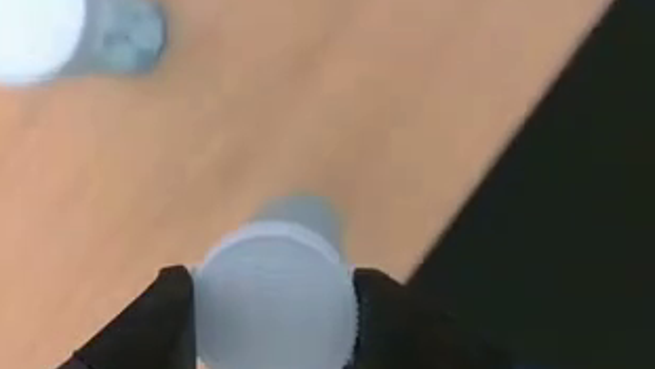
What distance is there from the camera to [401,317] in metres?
0.095

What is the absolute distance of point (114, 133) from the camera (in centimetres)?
17.4

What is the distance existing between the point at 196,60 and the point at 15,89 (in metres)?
0.051

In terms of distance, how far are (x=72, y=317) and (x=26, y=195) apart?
0.119 feet

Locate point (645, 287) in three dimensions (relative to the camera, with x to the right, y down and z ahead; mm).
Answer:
(78, 26, 182)

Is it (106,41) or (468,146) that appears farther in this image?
(468,146)

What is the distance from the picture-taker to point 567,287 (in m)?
0.183

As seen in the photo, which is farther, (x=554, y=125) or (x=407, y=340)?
(x=554, y=125)

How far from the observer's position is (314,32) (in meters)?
0.168

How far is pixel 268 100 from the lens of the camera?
0.171m

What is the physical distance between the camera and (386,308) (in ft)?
0.328

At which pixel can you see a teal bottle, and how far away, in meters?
[272, 304], 0.103 meters

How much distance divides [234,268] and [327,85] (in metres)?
0.078

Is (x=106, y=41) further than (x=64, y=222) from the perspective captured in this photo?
No

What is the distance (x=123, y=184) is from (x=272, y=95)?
4.6cm

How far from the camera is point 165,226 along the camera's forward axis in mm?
177

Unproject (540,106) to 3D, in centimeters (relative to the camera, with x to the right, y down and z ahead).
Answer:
(5.0, -1.9, 17.1)

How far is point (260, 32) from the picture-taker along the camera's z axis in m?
0.168
